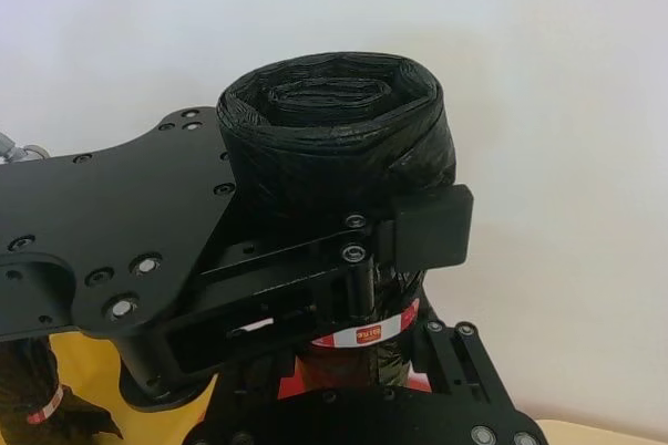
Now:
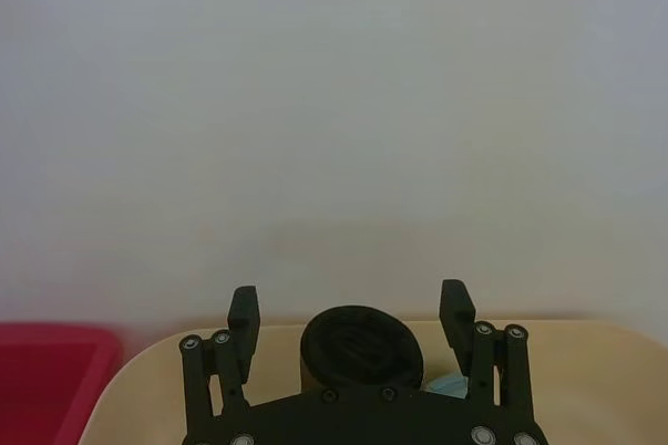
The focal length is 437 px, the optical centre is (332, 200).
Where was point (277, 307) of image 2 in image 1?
[633, 420]
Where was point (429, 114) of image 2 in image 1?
out of view
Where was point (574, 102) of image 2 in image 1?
out of view
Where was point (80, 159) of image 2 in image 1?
[498, 257]
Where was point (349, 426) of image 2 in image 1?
on the gripper
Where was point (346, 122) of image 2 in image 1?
out of view
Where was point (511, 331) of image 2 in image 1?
on the gripper
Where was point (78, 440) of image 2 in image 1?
out of view
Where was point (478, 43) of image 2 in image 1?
out of view
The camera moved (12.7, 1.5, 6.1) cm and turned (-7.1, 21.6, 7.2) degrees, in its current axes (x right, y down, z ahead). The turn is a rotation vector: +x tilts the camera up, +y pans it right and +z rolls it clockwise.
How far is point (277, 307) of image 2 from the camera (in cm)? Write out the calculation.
Same point in image 1: (633, 420)
Lens distortion: small
With the camera's turn undone = (633, 420) rotated by (7.1, -21.6, -7.2) degrees = (442, 305)
Parallax in x = 442 - 277 = 165 px
Pixels from centre = 442 - 332 = 110 px
Depth = (focal length * move right - pixels from centre * move ahead) / parallax = (437 * 12.7 - 110 * 6.1) / 165 = (5549.9 - 671) / 165 = 4878.9 / 165 = 29.6 cm
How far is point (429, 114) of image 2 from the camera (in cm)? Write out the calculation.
Same point in image 1: out of view, so can't triangulate
Depth by eye: about 21.0 cm
